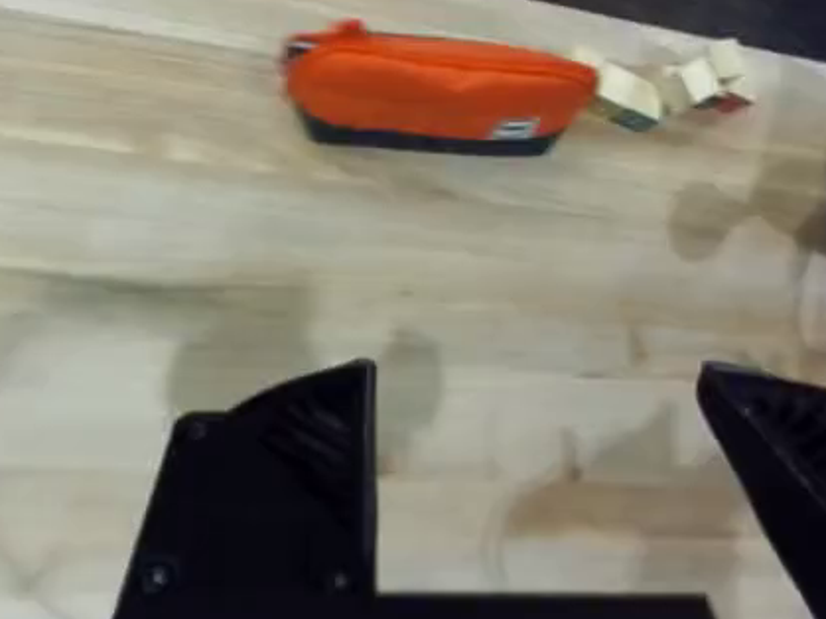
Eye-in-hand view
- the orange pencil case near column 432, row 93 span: 22.6 cm.
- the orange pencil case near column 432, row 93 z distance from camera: 50.0 cm.
